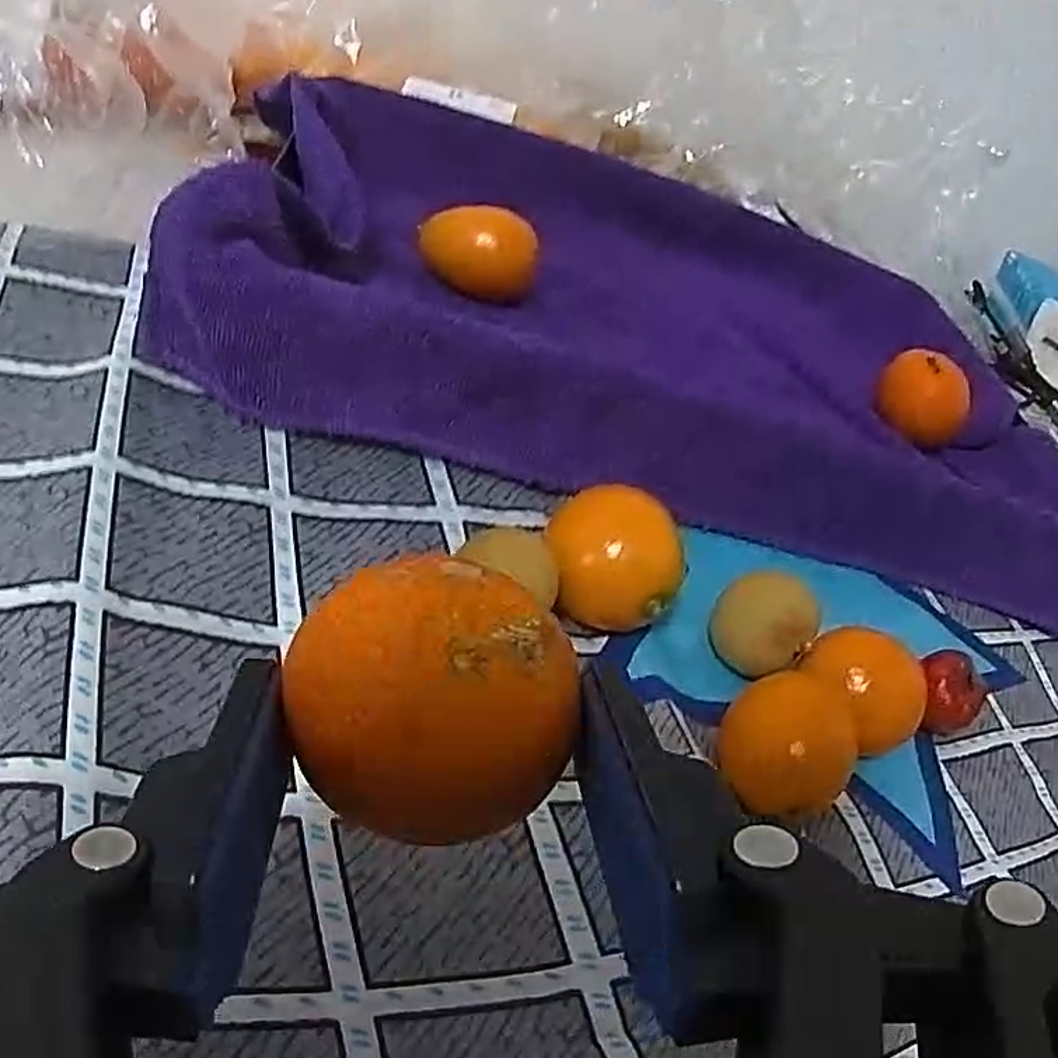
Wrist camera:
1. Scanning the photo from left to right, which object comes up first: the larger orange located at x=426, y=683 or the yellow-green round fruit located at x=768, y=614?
The larger orange.
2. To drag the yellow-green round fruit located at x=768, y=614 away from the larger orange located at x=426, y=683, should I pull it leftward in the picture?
No.
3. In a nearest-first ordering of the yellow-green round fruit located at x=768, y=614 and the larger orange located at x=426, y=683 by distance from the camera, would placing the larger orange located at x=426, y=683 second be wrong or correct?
Wrong.
